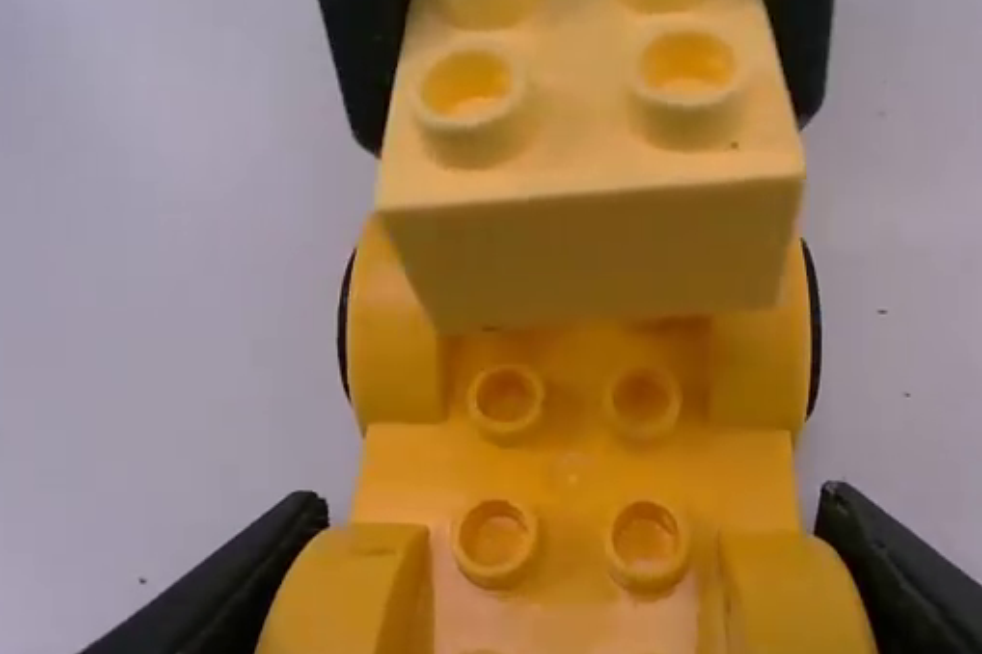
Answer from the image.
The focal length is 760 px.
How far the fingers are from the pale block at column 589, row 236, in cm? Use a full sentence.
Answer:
The straight-line distance between the gripper tips and the pale block at column 589, row 236 is 5.0 cm.
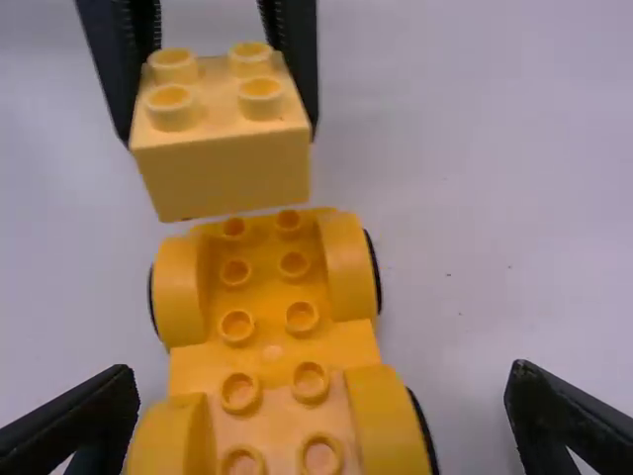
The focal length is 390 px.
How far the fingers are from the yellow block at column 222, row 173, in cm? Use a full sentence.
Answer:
The straight-line distance between the gripper tips and the yellow block at column 222, row 173 is 5.5 cm.
